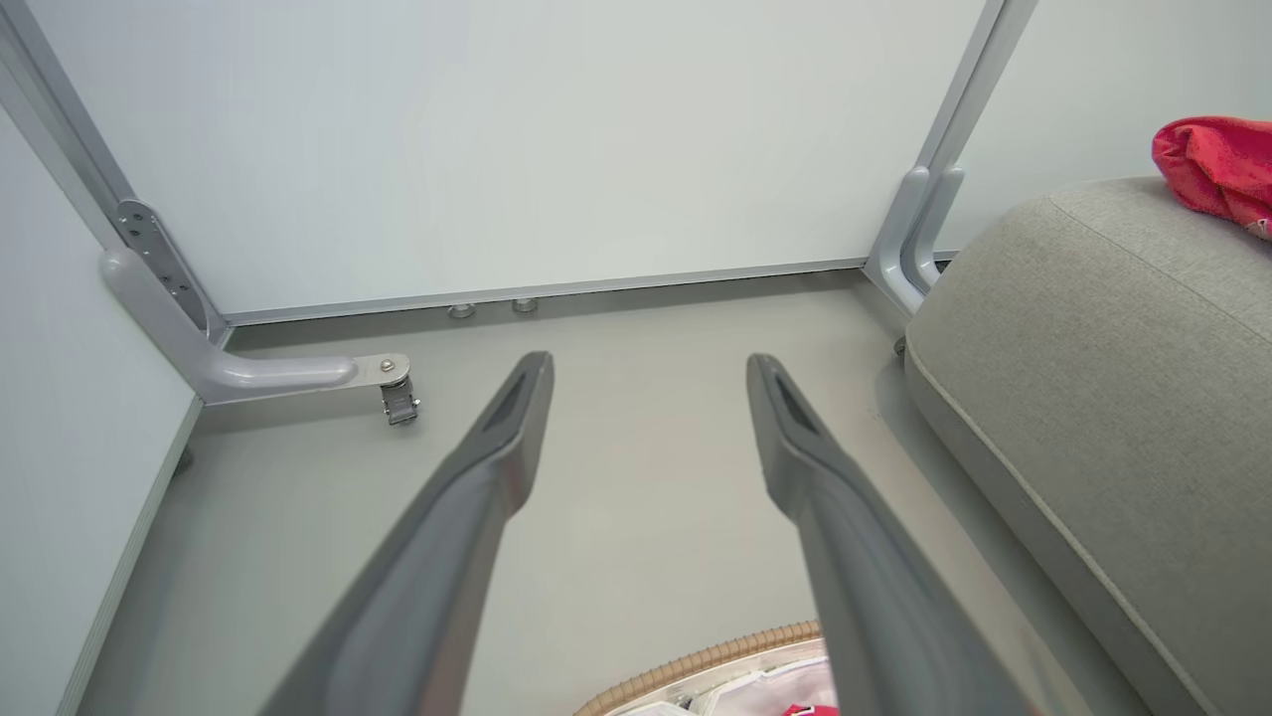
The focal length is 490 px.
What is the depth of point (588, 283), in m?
0.75
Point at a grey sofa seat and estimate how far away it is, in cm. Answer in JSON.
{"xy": [1088, 334], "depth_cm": 41.2}
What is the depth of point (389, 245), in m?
0.63
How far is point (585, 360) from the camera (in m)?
0.76
